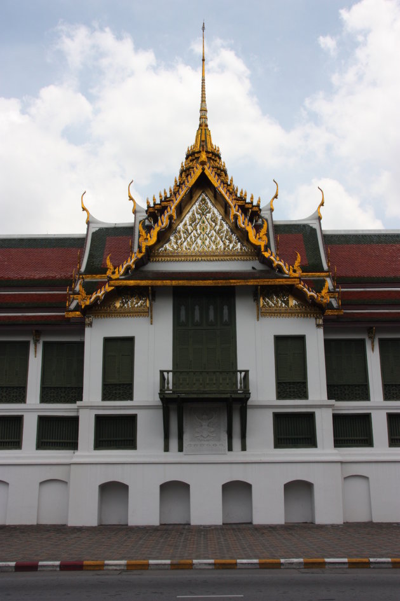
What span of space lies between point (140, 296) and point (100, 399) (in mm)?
3552

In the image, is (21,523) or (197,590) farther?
(21,523)

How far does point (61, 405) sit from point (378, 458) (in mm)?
10560

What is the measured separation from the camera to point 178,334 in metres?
18.0

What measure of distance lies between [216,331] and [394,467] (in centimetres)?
726

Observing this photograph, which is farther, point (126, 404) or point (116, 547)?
point (126, 404)

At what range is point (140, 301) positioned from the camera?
18234mm

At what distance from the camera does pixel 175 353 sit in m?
17.8

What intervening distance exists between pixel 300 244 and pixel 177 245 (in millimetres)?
5571

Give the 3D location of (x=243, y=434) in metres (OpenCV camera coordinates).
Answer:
(1.36, 4.16, 17.19)

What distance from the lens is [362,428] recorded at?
1839 centimetres

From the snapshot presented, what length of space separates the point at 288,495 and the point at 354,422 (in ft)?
10.9

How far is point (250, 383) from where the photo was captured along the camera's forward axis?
1764cm

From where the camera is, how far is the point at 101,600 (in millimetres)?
9070

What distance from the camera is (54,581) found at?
10.7 meters

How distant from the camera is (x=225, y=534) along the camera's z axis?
50.1 feet

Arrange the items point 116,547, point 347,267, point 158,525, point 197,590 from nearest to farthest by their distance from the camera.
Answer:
point 197,590 → point 116,547 → point 158,525 → point 347,267

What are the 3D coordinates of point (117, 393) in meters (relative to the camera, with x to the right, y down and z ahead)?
(-2.64, 2.98, 17.70)

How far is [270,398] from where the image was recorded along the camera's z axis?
1764 cm

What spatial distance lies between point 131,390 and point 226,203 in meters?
6.91

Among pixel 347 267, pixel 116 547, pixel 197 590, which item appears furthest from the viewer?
pixel 347 267

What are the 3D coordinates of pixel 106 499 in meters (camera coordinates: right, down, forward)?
(-2.95, 6.25, 17.31)

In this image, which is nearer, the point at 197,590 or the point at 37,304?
the point at 197,590
